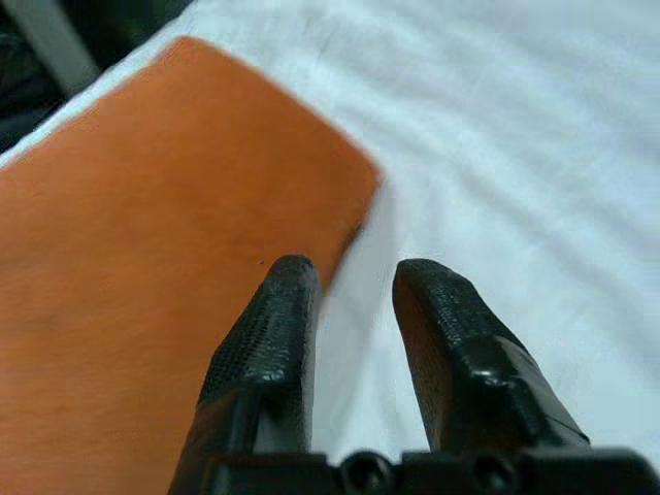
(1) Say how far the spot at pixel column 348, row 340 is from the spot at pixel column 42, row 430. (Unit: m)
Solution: 0.192
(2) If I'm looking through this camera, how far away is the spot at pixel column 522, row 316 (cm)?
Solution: 29.4
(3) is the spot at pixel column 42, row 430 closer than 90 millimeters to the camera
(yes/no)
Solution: no
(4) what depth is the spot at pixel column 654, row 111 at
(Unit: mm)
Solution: 404
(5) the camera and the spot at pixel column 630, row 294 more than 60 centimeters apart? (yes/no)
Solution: no
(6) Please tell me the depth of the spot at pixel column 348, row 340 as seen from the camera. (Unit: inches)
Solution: 12.4
